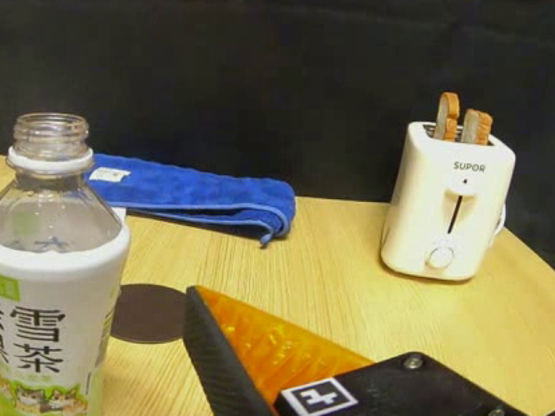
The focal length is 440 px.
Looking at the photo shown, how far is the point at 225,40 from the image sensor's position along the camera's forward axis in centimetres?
54.1

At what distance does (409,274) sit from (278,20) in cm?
39.4

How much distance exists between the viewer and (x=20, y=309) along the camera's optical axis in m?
0.13

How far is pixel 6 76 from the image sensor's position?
0.55 meters

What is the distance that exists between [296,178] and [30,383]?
52.7 cm

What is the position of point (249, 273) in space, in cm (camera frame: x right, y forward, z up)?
(-2.5, 44.0, -7.5)

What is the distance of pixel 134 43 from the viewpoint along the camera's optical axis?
53.8 cm

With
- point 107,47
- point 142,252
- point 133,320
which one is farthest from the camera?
point 107,47

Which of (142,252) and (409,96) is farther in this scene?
(409,96)

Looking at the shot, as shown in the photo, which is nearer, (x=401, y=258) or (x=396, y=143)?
(x=401, y=258)

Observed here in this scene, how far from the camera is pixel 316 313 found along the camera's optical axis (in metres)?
0.39

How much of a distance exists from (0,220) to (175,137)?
1.661 ft

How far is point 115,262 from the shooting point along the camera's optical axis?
139 millimetres

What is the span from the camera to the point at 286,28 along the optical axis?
53.4 centimetres

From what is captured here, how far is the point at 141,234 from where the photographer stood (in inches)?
18.57

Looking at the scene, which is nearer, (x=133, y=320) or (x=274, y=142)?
(x=133, y=320)

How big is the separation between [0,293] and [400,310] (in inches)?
14.64

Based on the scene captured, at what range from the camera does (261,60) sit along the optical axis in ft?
1.82

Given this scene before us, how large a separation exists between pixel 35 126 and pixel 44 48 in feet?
1.80

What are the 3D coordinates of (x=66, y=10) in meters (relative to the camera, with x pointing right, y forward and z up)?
(-0.295, 0.507, 0.332)

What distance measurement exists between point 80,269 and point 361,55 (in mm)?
523

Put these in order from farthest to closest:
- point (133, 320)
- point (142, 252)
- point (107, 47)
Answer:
point (107, 47) > point (142, 252) > point (133, 320)

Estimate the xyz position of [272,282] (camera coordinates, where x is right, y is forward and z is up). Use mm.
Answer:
(0, 431, -84)
